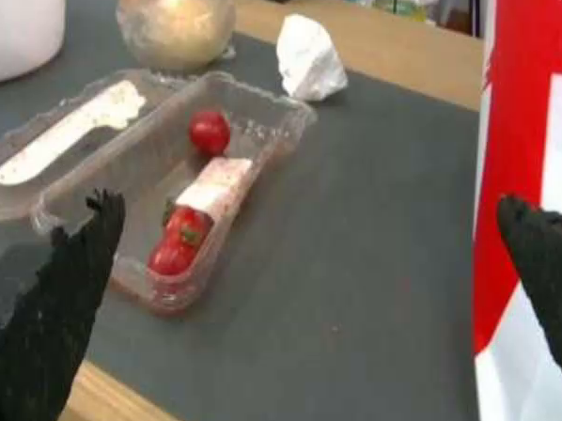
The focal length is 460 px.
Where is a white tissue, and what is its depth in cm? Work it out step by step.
Pixel: (311, 67)
Endpoints: (279, 68), (334, 46)
Size in the image = sqrt((334 - 279)^2 + (68 - 46)^2) = 59 px
Real size ≈ 5.4 cm
Depth = focal length * real size / size in the image = 460 * 5.4 / 59 = 42.1 cm
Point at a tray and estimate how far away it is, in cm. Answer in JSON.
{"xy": [151, 165], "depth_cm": 32.6}
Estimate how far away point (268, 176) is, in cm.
34.7
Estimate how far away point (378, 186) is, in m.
0.358
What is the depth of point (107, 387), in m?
0.211
